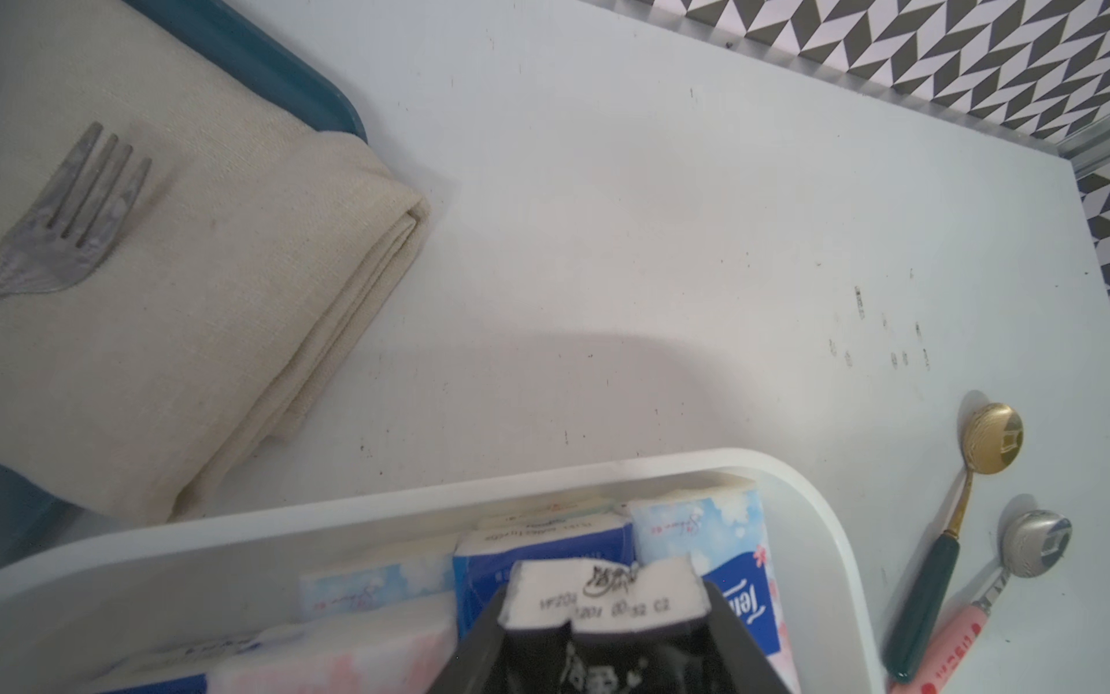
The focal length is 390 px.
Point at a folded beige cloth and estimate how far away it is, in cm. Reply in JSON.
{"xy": [209, 302], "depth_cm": 13.8}
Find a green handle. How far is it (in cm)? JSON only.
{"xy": [922, 610], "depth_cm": 22.2}
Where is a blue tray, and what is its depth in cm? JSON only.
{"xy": [252, 53], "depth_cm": 17.3}
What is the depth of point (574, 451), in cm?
18.8
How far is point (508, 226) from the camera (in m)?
0.20
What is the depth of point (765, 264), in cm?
24.9
